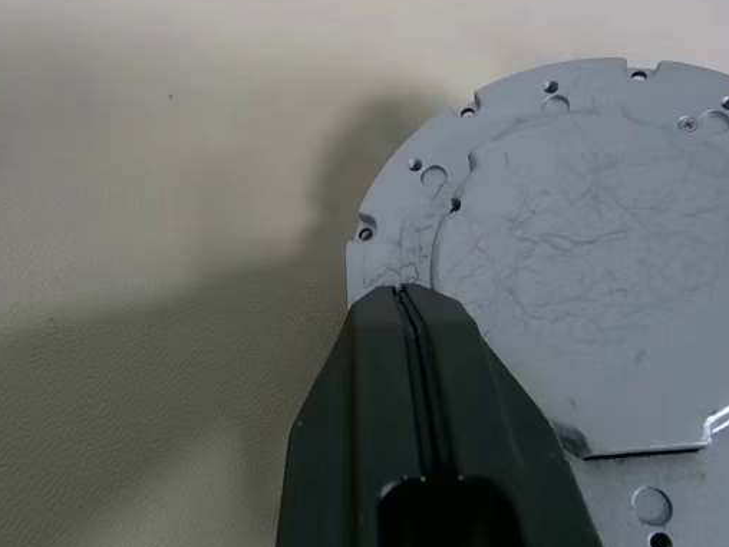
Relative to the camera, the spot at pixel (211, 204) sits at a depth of 5.2 inches.
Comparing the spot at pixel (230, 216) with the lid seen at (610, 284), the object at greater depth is the spot at pixel (230, 216).
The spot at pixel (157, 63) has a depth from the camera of 5.6 inches.
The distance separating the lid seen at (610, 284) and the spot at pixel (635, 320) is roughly 0.3 inches.
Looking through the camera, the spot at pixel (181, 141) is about 5.3 inches away.
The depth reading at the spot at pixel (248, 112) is 5.9 inches.
